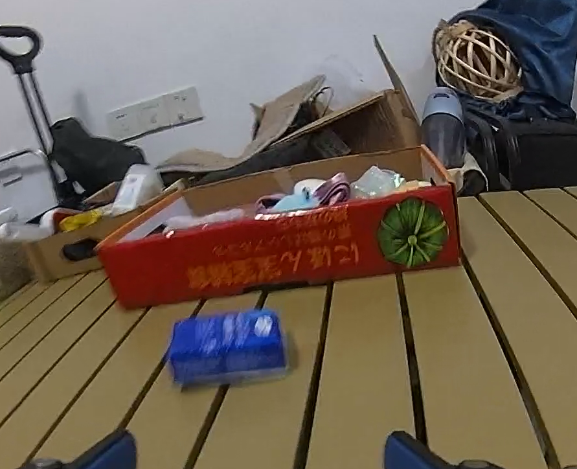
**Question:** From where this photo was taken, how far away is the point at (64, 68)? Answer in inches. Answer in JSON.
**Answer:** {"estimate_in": 45.8}

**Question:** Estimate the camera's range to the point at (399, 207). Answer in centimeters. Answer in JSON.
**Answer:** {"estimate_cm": 37.2}

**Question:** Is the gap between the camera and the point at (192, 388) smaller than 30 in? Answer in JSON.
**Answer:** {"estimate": true}

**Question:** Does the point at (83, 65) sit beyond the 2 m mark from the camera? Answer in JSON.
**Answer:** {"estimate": false}

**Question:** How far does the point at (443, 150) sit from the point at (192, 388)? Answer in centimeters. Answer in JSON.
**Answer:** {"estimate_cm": 55.2}

